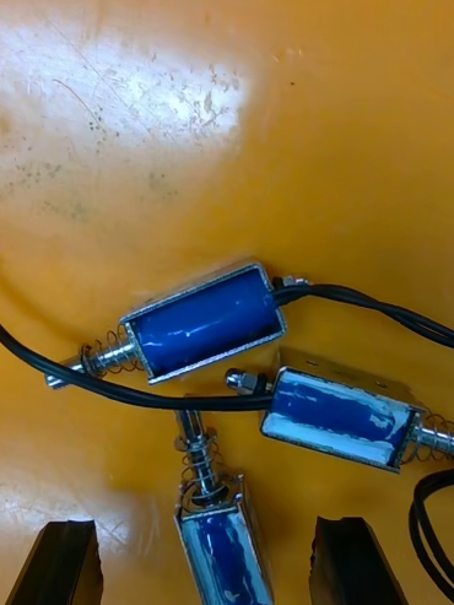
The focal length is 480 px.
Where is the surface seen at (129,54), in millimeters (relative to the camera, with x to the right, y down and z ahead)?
(-20, -50, 97)

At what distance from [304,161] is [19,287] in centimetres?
6.9

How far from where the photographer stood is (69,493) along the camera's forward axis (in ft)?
0.39

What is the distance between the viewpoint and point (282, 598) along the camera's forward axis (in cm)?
12.1

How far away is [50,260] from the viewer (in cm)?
10.7

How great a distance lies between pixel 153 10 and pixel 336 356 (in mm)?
81

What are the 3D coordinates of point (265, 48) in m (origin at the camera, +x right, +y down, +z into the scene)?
(0.008, -0.050, 0.095)

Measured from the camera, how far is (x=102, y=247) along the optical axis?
106 millimetres

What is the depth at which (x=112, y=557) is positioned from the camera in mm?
122

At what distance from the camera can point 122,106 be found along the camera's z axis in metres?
0.10

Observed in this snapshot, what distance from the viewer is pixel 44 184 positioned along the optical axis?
104 mm

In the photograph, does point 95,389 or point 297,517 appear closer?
point 95,389

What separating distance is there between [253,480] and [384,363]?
1.62 inches

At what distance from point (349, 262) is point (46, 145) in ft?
0.23

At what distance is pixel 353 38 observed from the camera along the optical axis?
0.09m

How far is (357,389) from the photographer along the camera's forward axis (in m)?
0.10

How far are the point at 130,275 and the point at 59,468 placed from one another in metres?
0.05

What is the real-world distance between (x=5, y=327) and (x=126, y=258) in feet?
0.11

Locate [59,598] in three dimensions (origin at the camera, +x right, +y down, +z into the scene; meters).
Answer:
(-0.029, 0.051, 0.081)
